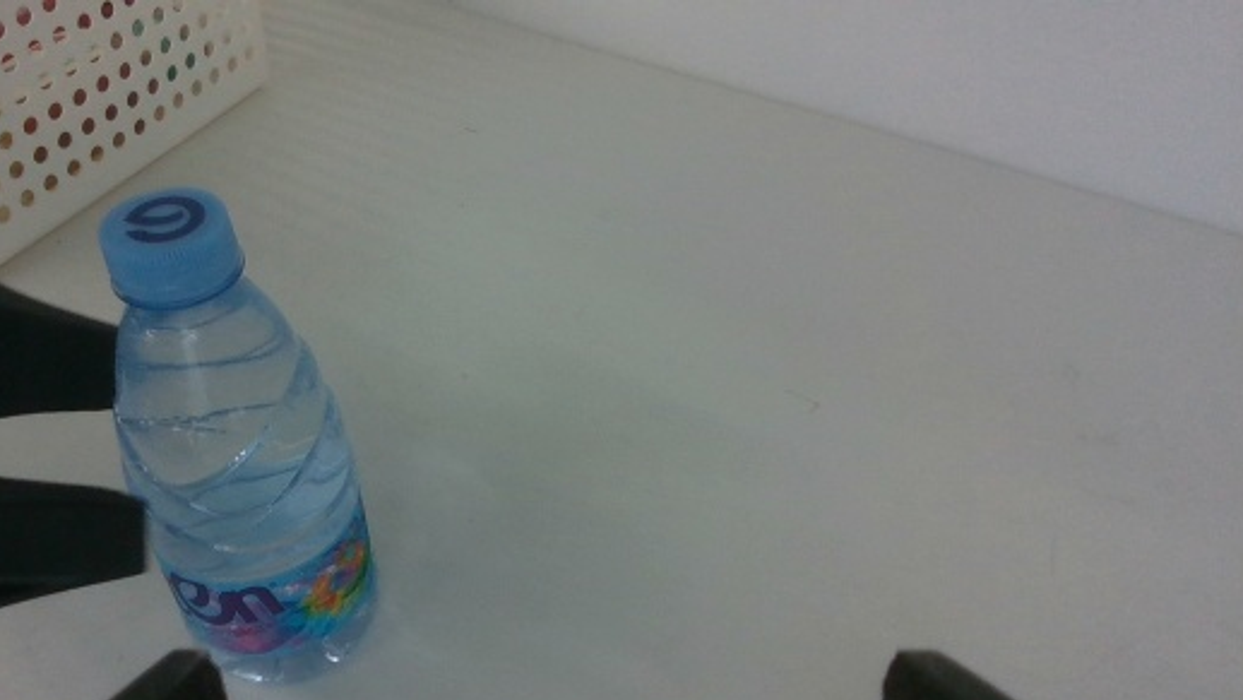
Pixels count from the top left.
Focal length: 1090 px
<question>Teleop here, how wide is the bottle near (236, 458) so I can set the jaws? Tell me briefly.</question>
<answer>I'd say 0.060 meters.</answer>
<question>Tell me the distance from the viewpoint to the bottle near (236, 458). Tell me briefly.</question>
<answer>Roughly 0.290 meters.</answer>
